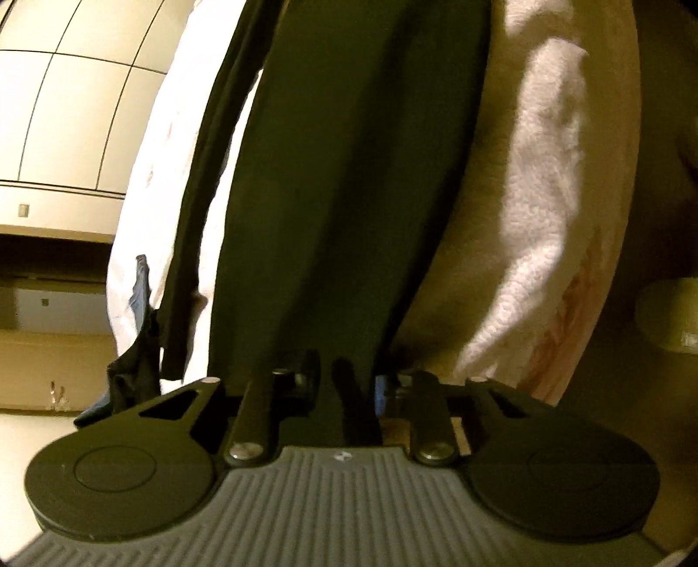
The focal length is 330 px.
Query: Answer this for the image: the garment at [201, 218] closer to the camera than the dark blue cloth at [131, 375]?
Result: Yes
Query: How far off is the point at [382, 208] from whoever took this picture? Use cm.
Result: 16.3 centimeters
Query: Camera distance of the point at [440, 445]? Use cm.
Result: 6.6 centimeters
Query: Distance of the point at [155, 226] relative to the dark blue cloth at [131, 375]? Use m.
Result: 0.314 meters
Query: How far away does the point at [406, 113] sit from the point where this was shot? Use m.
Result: 0.150 meters
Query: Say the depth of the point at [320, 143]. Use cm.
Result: 18.7 centimeters
